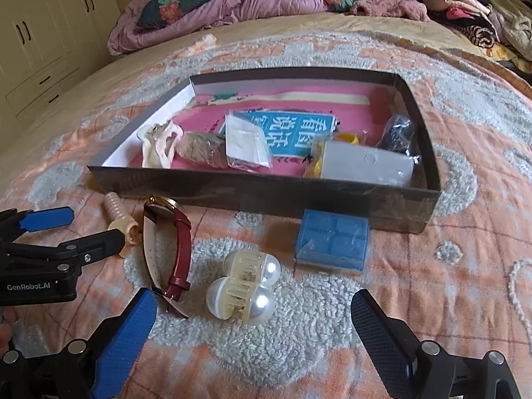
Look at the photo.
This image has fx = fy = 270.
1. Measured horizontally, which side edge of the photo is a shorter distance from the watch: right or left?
Left.
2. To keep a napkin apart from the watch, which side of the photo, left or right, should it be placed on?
Right.
